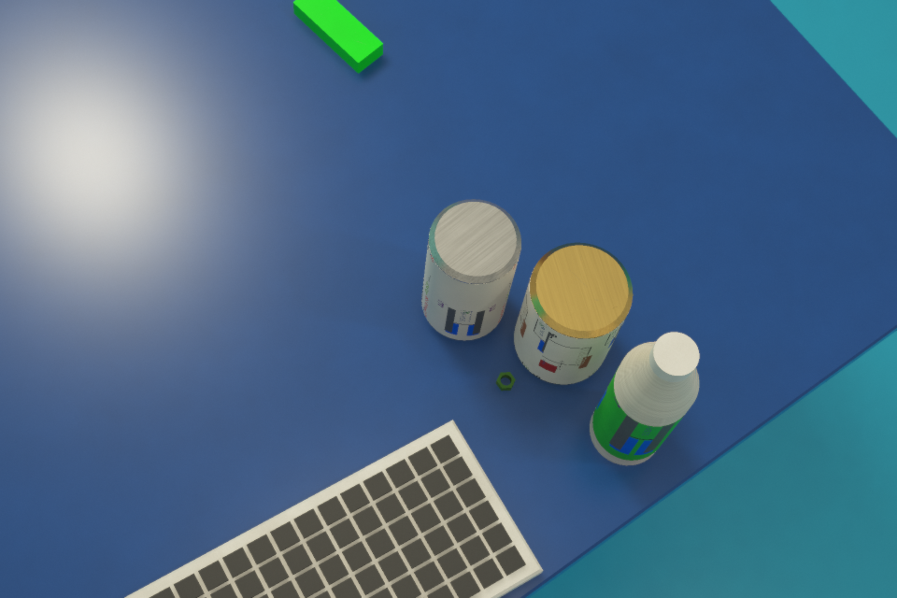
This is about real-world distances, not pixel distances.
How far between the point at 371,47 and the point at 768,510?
0.926 meters

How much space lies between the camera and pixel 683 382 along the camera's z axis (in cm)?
85.0

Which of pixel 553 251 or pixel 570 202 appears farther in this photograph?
pixel 570 202

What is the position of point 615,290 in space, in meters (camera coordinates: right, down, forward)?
(0.118, -0.006, 0.916)

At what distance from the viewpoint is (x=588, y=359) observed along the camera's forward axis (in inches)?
37.39

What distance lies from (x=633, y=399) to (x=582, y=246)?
0.124 metres

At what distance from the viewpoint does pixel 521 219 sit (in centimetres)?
105.5

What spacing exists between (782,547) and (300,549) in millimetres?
946

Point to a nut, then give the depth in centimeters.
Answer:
(509,377), 99.8 centimeters

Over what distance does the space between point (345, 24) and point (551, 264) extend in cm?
31.7

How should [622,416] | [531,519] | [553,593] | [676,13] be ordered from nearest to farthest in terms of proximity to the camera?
[622,416] → [531,519] → [676,13] → [553,593]

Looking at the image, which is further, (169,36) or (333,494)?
(169,36)

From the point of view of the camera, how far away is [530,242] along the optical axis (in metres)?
1.048

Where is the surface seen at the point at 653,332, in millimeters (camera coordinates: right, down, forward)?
(163, 26, 1025)

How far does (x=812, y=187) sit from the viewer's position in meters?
1.084

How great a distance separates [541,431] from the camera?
98.8 cm

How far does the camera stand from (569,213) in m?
1.060

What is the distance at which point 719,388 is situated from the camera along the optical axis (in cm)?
101.0
